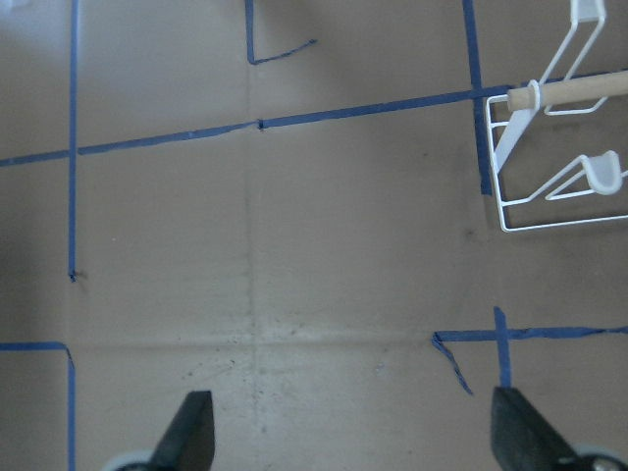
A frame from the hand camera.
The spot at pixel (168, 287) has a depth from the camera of 52.5 centimetres.
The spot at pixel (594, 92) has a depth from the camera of 27.3 centimetres.
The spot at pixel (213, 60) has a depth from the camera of 53.9 centimetres.
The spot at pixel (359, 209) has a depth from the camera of 47.9 centimetres.
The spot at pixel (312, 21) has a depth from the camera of 51.2 centimetres.
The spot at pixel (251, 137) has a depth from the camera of 51.7 centimetres.
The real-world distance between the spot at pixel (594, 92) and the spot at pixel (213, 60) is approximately 41.0 centimetres.
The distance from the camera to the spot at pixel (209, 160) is 52.8 centimetres.
